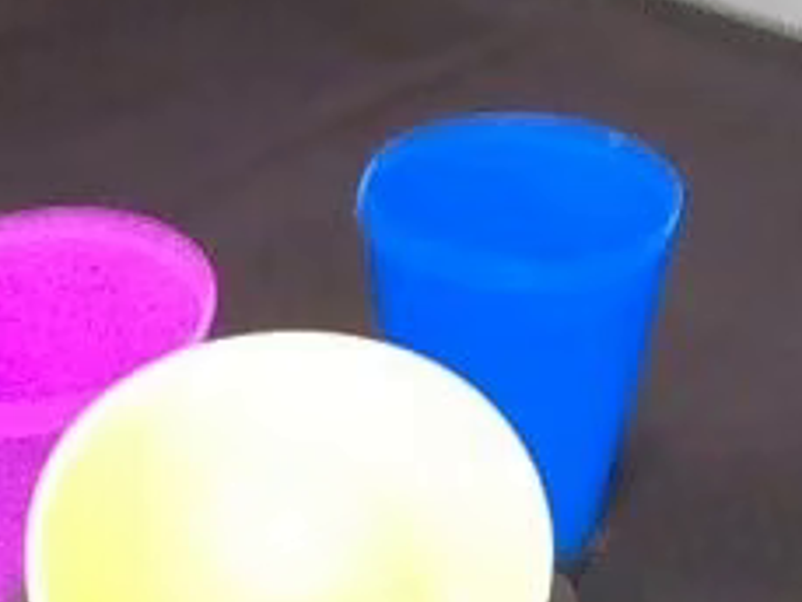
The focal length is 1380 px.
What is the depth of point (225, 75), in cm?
52.5
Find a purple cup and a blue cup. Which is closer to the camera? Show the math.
Purple cup: pixel (22, 313), depth ≈ 28.3 cm
Blue cup: pixel (520, 232), depth ≈ 31.7 cm
Depths: 28.3 < 31.7
Closer: purple cup
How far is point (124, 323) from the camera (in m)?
0.284
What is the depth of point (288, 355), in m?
0.174
